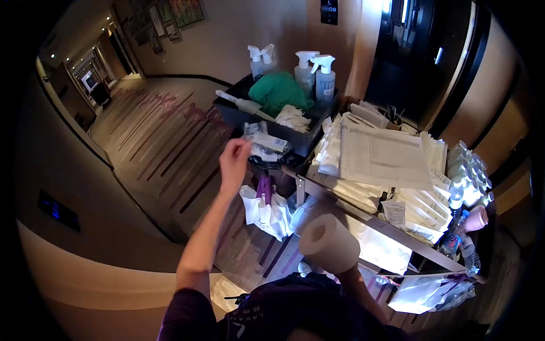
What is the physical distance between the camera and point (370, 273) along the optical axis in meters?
0.99

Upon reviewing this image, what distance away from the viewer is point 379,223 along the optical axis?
0.42 meters

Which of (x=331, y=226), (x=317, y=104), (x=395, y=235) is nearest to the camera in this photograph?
(x=331, y=226)

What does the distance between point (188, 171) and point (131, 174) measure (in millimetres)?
819

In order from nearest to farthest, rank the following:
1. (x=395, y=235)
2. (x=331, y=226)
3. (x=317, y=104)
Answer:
(x=331, y=226), (x=395, y=235), (x=317, y=104)

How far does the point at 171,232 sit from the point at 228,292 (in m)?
0.83

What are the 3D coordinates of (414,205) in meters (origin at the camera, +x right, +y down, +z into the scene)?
(0.379, 0.096, 0.368)

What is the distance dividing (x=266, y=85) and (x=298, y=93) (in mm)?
110

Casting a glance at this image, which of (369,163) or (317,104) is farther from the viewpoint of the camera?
(317,104)

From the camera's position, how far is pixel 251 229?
1485 mm

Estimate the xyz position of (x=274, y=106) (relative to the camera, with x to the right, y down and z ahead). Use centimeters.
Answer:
(-1.2, -20.4, 52.7)

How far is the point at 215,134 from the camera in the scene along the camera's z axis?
6.108 feet

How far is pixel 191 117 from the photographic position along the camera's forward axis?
1.96 metres

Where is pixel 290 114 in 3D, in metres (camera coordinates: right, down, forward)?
(0.035, -0.156, 0.463)

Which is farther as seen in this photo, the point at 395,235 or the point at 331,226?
the point at 395,235

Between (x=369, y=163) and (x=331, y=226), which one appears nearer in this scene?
(x=331, y=226)

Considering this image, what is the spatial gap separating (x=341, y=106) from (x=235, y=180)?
1.660ft

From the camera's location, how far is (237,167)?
1.359 ft

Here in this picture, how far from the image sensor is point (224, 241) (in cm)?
141.4

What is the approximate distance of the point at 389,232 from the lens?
0.42m

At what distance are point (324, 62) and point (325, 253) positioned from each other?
1.650ft

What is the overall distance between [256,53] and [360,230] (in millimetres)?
779

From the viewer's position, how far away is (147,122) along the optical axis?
6.392ft
